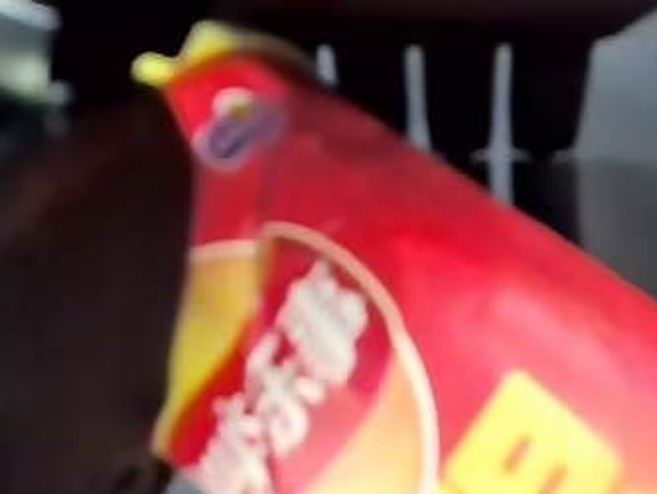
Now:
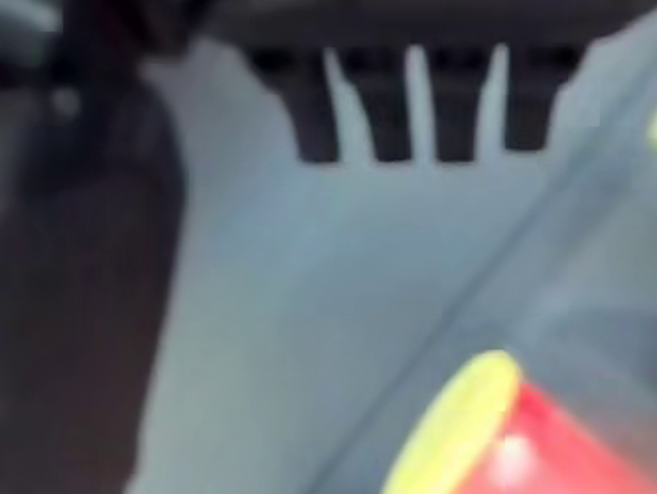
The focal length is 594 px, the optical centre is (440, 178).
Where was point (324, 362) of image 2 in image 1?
hidden
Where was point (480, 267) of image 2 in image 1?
hidden
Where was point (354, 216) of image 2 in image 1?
hidden
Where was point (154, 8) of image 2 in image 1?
on the gripper
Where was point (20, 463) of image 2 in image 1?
on the gripper
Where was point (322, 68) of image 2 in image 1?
on the gripper
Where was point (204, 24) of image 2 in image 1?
on the gripper
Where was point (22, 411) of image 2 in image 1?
on the gripper
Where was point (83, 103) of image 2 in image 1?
on the gripper
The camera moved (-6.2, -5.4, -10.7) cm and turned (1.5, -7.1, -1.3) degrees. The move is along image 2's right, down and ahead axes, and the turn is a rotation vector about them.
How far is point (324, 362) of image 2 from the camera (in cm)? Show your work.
Same point in image 1: hidden, so can't triangulate
Depth: about 37.7 cm
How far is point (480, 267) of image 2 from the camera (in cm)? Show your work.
Same point in image 1: hidden, so can't triangulate
Depth: about 36.9 cm
